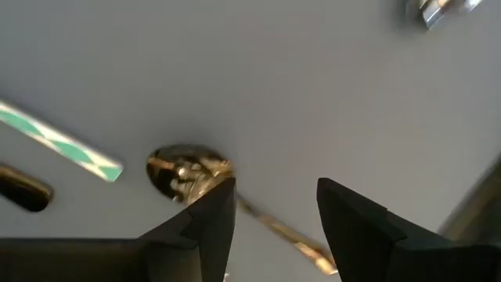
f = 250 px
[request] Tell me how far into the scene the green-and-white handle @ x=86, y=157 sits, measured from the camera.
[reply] Roughly 0.145 m
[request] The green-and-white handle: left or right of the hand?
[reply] Left
